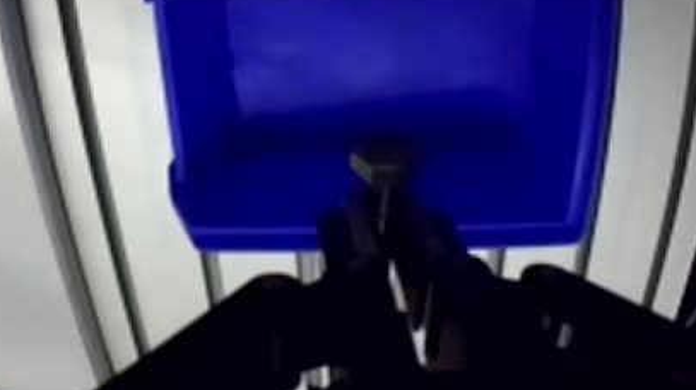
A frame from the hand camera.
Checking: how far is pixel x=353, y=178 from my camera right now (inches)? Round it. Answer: 11 inches.
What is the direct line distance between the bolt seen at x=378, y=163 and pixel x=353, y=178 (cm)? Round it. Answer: 11 centimeters.
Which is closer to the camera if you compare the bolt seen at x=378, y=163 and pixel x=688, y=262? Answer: The bolt seen at x=378, y=163.
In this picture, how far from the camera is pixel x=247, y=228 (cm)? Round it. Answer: 25 centimeters.
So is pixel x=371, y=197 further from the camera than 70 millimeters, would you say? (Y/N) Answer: Y.
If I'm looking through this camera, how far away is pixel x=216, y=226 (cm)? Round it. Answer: 25 centimeters.
